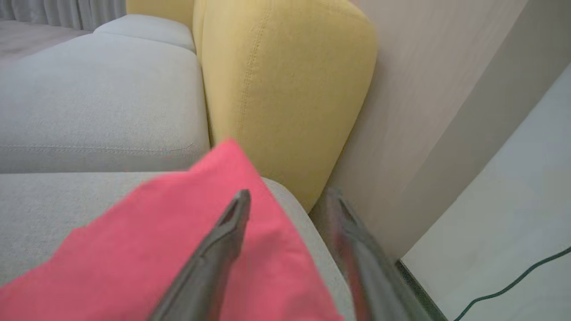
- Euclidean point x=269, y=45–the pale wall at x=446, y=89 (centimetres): 29.7
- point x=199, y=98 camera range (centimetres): 75.3
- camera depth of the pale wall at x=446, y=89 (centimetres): 34.3
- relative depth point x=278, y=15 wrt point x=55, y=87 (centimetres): -13.9
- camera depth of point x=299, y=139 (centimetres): 47.5
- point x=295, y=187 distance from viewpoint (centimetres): 55.7
